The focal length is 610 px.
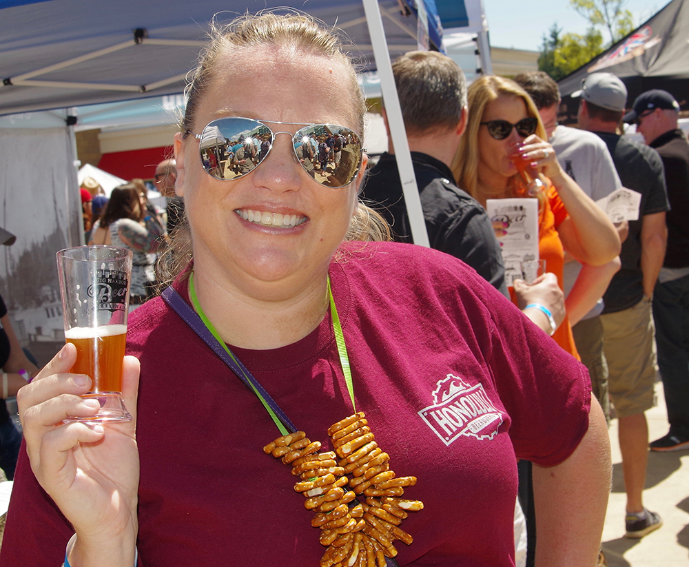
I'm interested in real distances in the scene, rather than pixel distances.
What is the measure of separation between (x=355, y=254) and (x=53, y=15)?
8.42 feet

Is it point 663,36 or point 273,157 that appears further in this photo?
point 663,36

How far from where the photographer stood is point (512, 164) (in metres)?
2.84

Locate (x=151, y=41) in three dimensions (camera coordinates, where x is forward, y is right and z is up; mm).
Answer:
(3969, -1257, 1573)

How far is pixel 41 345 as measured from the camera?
20.6ft

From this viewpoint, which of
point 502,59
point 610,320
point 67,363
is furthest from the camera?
point 502,59

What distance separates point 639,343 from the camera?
4.24 meters

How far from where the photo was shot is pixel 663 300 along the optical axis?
4.93 metres

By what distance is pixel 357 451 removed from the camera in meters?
1.21

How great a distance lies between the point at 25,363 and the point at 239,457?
2916mm

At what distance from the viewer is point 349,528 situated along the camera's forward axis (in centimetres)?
117

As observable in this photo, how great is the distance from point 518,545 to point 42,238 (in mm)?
6134

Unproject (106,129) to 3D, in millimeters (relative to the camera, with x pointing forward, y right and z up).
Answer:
(10891, -4248, 2754)

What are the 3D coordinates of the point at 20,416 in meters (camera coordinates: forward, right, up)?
(1.02, -0.54, -0.22)

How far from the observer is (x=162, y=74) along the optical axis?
199 inches

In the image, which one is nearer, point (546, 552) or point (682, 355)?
point (546, 552)

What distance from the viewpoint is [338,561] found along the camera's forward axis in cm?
115

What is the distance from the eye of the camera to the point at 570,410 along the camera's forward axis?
1.57 metres

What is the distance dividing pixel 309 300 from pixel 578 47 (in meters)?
44.5

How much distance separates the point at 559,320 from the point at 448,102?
993 mm

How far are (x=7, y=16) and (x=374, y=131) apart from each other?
16.3ft

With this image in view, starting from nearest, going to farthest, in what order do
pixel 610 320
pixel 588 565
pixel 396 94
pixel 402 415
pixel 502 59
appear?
pixel 402 415 < pixel 588 565 < pixel 396 94 < pixel 610 320 < pixel 502 59

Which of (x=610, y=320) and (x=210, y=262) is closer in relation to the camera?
(x=210, y=262)
